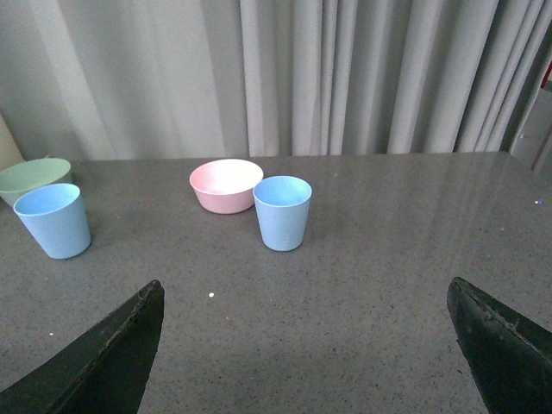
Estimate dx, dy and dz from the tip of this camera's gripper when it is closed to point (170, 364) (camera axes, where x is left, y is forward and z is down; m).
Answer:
(0.111, 0.232, 0.127)

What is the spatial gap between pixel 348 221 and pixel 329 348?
8.93 inches

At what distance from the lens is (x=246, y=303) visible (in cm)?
39.5

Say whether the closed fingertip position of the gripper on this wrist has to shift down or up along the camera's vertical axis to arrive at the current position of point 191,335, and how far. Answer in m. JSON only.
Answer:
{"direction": "down", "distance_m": 0.109}

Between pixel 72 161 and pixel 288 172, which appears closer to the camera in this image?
pixel 288 172

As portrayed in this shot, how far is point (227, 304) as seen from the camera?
39.4cm

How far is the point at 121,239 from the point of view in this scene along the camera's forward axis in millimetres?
498

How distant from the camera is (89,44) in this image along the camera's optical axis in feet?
1.984

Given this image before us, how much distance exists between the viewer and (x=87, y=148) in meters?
0.727

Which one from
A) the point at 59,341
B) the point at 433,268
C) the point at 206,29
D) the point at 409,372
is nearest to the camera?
the point at 409,372

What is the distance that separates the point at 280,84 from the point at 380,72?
192 millimetres

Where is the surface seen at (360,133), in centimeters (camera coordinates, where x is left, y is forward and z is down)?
(-17.7, 72.5, -16.5)

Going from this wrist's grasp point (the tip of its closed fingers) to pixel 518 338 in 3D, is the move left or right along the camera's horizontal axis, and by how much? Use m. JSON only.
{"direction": "right", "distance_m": 0.044}

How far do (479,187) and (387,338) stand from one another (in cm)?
39.2

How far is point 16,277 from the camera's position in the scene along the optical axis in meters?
0.435

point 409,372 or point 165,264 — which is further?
point 165,264

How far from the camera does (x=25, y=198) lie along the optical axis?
1.466ft

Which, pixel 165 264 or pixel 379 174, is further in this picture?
pixel 379 174

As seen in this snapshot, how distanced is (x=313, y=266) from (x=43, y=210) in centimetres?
37.0

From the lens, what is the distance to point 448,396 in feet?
0.995

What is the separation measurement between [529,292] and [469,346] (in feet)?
1.322

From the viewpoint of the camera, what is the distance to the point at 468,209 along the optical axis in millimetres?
550

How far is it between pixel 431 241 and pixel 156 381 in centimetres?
38.9

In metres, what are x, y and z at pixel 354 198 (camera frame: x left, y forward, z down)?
(-0.131, 0.582, -0.021)

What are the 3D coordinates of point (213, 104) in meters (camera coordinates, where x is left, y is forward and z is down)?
(0.122, 0.669, -0.207)

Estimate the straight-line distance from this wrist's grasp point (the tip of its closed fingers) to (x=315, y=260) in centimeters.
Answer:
35.7

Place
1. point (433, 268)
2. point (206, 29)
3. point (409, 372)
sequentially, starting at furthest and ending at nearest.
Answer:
point (206, 29) → point (433, 268) → point (409, 372)
